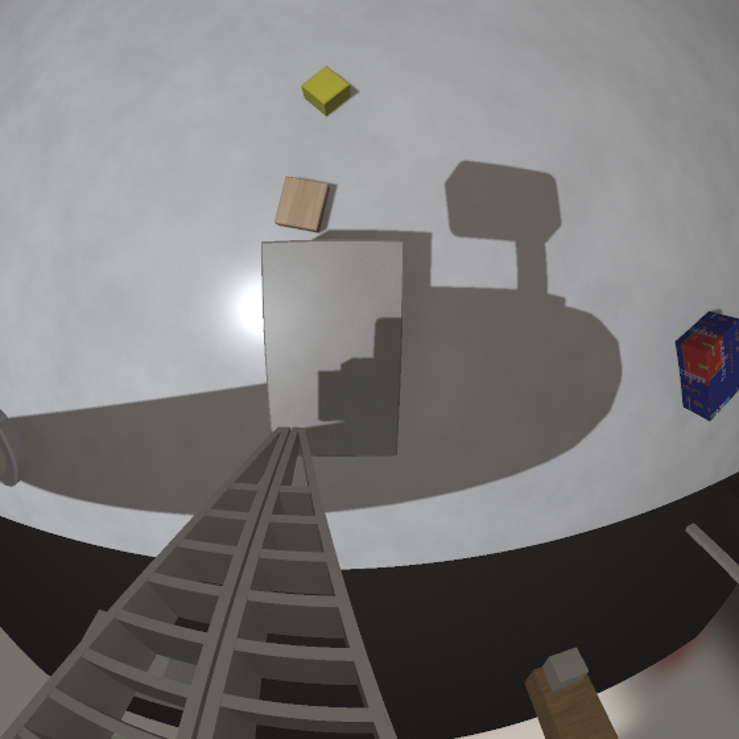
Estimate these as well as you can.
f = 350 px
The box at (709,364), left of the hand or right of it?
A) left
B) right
B) right
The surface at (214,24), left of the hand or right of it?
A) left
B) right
A) left
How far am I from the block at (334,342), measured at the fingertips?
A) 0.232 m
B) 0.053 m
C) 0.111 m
B) 0.053 m
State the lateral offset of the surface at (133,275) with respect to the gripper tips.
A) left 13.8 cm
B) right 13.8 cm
A) left 13.8 cm
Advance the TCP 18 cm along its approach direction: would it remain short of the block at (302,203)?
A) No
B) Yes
A) No
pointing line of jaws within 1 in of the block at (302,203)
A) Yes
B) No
B) No
